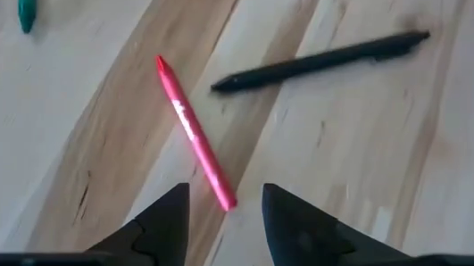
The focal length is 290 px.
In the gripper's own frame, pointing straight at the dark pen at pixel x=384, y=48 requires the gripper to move up.
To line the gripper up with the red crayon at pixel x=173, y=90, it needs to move 1 inch to the left.
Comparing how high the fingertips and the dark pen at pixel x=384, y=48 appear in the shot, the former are lower.
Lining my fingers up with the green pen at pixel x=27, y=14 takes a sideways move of 4 inches to the left.
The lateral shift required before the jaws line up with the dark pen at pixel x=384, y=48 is 4 inches to the right.
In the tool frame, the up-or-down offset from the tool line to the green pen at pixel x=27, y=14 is 3 inches up.
